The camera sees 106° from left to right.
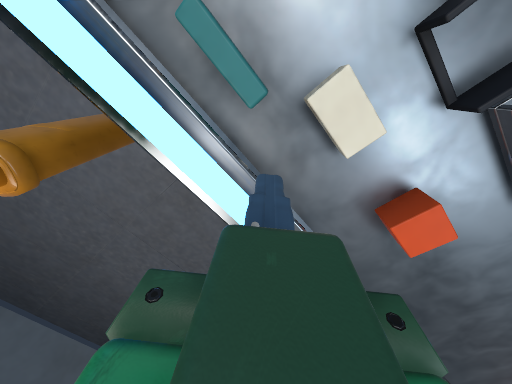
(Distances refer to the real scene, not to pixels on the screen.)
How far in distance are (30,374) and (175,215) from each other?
2.589 meters

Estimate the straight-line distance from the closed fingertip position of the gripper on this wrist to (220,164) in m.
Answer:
0.059

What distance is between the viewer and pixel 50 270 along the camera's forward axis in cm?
177.2

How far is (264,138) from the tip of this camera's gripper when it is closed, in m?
0.062

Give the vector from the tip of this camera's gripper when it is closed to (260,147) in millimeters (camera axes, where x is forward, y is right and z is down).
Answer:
(43, -6, -41)

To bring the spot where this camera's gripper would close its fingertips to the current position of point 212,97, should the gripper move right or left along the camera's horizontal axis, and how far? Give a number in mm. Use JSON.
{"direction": "left", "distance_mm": 54}

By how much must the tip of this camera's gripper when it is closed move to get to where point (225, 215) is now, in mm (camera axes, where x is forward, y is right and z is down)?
(58, -47, 35)

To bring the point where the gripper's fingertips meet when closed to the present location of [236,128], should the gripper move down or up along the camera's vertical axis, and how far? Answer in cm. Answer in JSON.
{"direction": "up", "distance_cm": 5.9}

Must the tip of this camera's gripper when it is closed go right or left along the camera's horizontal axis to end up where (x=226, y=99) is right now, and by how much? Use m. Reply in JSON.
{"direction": "left", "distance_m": 0.040}

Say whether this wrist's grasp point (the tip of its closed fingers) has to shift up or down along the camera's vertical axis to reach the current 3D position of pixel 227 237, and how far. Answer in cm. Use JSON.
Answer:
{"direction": "down", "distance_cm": 1.8}

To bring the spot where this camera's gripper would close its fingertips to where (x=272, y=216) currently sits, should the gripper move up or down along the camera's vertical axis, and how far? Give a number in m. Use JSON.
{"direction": "down", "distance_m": 0.022}

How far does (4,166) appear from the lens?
0.970 feet

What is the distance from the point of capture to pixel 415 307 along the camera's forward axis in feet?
1.053

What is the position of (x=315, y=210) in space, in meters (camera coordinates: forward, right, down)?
(0.244, 0.075, 0.023)

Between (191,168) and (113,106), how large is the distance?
81 mm

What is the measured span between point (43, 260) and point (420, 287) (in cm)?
259.1

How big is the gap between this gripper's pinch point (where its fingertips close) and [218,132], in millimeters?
73

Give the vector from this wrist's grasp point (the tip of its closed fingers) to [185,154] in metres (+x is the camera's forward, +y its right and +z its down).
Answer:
(0.015, -0.078, -0.028)

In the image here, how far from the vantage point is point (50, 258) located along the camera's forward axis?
169.1 centimetres

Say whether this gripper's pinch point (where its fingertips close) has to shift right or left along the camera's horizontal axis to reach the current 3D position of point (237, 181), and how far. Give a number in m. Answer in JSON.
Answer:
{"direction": "left", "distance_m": 0.031}
